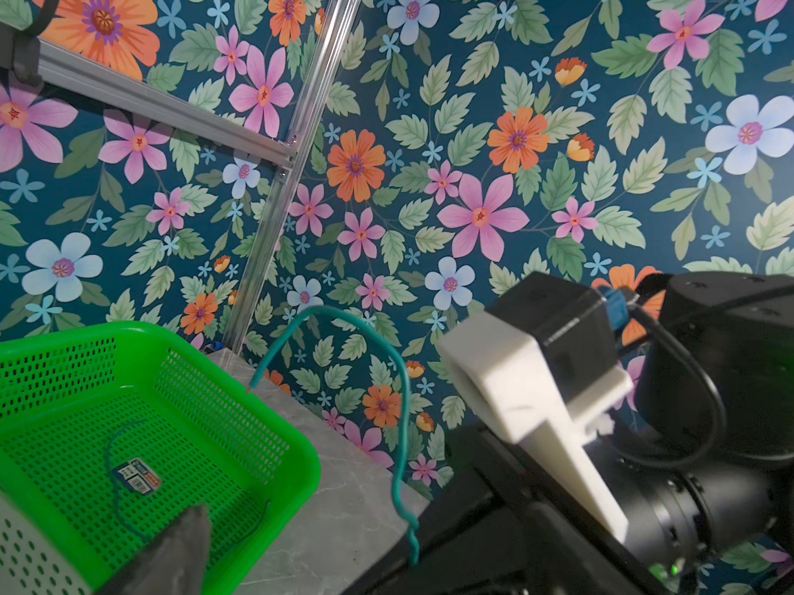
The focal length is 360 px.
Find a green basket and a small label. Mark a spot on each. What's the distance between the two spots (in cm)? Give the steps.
Green basket: pixel (36, 400), depth ≈ 45.5 cm
Small label: pixel (136, 475), depth ≈ 45.7 cm
Gap across the image ≈ 15.5 cm
Depth gap = 45.7 − 45.5 = 0.2 cm
Distance = √(gap across the image² + depth gap²) = √(15.5² + 0.2²) = 15.5 cm
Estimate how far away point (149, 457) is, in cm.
48.5
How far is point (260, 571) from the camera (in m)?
0.44
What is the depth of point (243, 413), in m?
0.52
